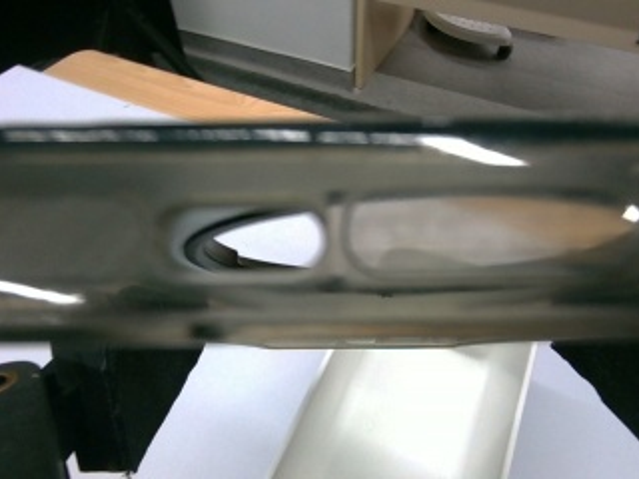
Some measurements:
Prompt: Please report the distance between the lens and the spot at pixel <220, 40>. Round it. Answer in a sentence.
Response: Looking through the camera, the spot at pixel <220, 40> is about 1.8 metres away.

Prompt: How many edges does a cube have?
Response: A cube has 12 edges.

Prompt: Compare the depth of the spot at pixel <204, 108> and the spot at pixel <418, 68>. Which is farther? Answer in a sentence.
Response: For the spot at pixel <204, 108> versus the spot at pixel <418, 68>, the deeper object is the spot at pixel <418, 68>.

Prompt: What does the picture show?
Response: A blurry, shiny, see-through object is held close to the camera above a white surface with a pale open tray on it.

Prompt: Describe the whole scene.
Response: A glossy, transparent greyish object stretches across the view, very close to the camera, with dark gripper parts at the lower left and right. Below it is a white surface with a pale, open tray. Behind are a light wooden surface, a grey floor and some furniture.

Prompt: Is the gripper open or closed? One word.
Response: Open

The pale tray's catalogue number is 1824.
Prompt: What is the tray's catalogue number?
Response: The tray's catalogue number is 1824.

